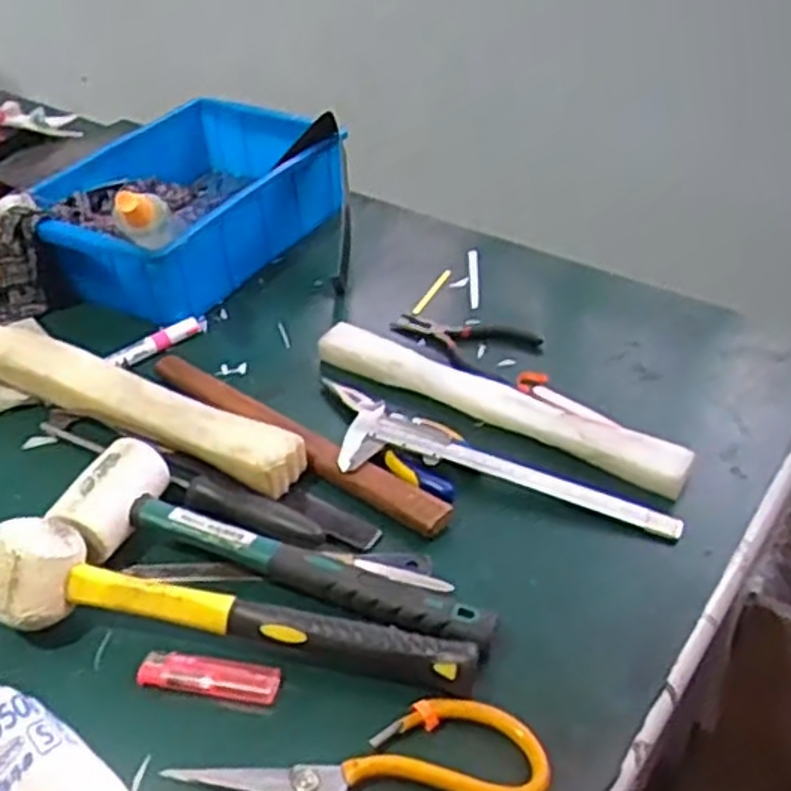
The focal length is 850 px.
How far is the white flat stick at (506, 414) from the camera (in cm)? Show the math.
Endpoints: (324, 334), (687, 477)
True span ≈ 28.5 cm
Span in the image = √((687 - 324)² + (477 - 334)²) = 390 px
Distance from the camera = focal length × true span / span in the image = 850 × 28.5 / 390 = 62.1 cm
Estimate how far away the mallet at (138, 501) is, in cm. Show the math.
Endpoints: (95, 459), (486, 652)
True span ≈ 25.7 cm
Span in the image = √((486 - 95)² + (652 - 459)²) = 436 px
Distance from the camera = focal length × true span / span in the image = 850 × 25.7 / 436 = 50.1 cm
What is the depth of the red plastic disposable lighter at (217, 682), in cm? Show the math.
Endpoints: (139, 665), (280, 688)
True span ≈ 7.9 cm
Span in the image = √((280 - 139)² + (688 - 665)²) = 143 px
Distance from the camera = focal length × true span / span in the image = 850 × 7.9 / 143 = 47.0 cm
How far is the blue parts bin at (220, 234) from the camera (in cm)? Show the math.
Endpoints: (52, 295), (344, 135)
True span ≈ 32.4 cm
Span in the image = √((344 - 52)² + (295 - 135)²) = 333 px
Distance from the camera = focal length × true span / span in the image = 850 × 32.4 / 333 = 82.7 cm
